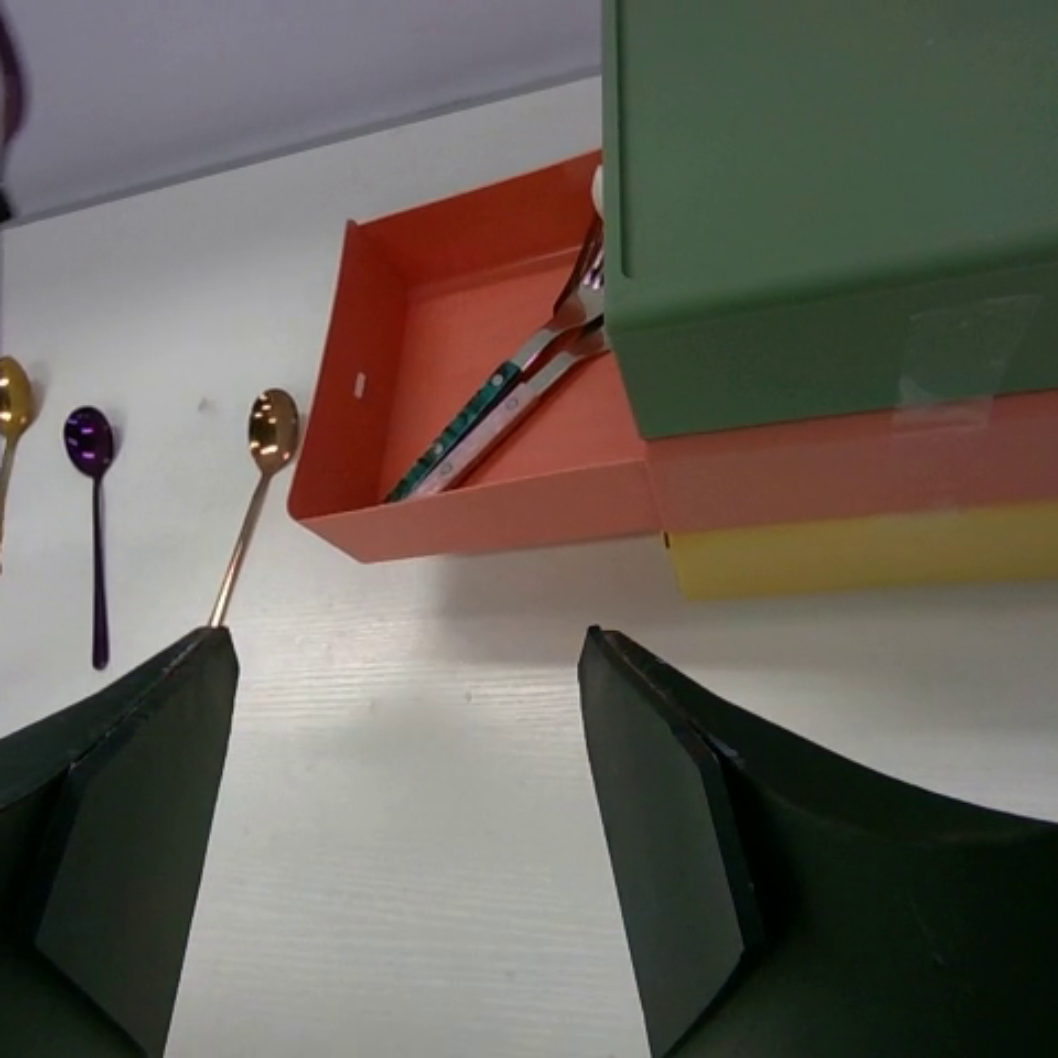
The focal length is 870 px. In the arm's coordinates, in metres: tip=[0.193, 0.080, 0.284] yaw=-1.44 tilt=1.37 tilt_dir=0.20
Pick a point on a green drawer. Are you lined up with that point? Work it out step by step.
Green drawer: pixel (862, 188)
Spot straight below the gripper: (635, 863)
Gap right in the image ≈ 0.112 m
Gap up in the image ≈ 0.149 m
Image right, in the arm's axes = (cos(yaw), sin(yaw)) = (cos(-1.44), sin(-1.44)) = (0.130, -0.991)
Image up, in the arm's axes = (-sin(yaw), cos(yaw)) = (0.991, 0.130)
Move = gap right × image right + gap up × image up = 0.112 × (0.130, -0.991) + 0.149 × (0.991, 0.130) = (0.162, -0.092) m
New position = tip + move = (0.193, 0.080) + (0.162, -0.092) = (0.355, -0.012) m
Distance to move = √(0.162² + (-0.092)²) = 0.186 m
Lined up (within 0.02 m)? 0.186 ≥ 0.02, so no
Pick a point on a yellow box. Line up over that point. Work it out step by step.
Yellow box: pixel (1034, 541)
Spot straight below the gripper: (635, 863)
Gap right in the image ≈ 0.175 m
Gap up in the image ≈ 0.104 m
Image right, in the arm's axes = (cos(yaw), sin(yaw)) = (cos(-1.44), sin(-1.44)) = (0.130, -0.991)
Image up, in the arm's axes = (-sin(yaw), cos(yaw)) = (0.991, 0.130)
Move = gap right × image right + gap up × image up = 0.175 × (0.130, -0.991) + 0.104 × (0.991, 0.130) = (0.126, -0.160) m
New position = tip + move = (0.193, 0.080) + (0.126, -0.160) = (0.319, -0.080) m
Distance to move = √(0.126² + (-0.160)²) = 0.204 m
Lined up before moving (within 0.02 m)? 0.204 ≥ 0.02, so no
